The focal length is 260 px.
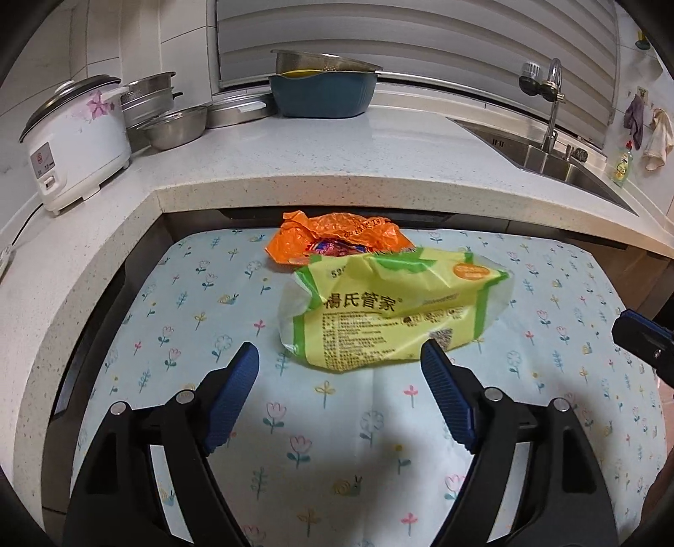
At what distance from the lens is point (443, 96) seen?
2.094ft

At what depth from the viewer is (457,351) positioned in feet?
0.630

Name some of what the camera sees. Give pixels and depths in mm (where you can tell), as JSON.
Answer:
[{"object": "speckled countertop", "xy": [295, 160], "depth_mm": 305}, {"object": "rice cooker", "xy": [76, 143]}, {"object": "blue basin", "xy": [322, 91], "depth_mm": 444}, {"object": "floral cloth", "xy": [202, 303], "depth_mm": 235}, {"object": "orange wrapper", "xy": [337, 240], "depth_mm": 278}, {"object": "crumpled yellow-green plastic package", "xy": [392, 312], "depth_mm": 174}]

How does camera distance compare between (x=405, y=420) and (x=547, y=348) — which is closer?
(x=405, y=420)

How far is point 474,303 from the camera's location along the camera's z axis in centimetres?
17.5

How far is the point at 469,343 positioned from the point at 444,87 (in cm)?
84.2

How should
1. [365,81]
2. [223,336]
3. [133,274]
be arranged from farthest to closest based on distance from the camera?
[365,81] → [133,274] → [223,336]

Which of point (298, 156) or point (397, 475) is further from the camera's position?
point (298, 156)

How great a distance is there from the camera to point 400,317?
0.177 meters

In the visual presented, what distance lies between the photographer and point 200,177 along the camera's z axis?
0.282 m

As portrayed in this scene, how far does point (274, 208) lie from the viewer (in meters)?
0.305

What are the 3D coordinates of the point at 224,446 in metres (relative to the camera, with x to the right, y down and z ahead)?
(-0.080, 0.122, 0.140)

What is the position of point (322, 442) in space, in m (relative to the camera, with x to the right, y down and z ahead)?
(-0.010, 0.113, 0.147)

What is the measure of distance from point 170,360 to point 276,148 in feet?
1.026

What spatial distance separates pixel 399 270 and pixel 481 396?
0.323 ft

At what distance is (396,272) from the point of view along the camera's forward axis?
0.158 metres

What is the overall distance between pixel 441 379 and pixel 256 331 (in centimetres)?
16.6

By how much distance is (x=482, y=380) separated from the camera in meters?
0.171
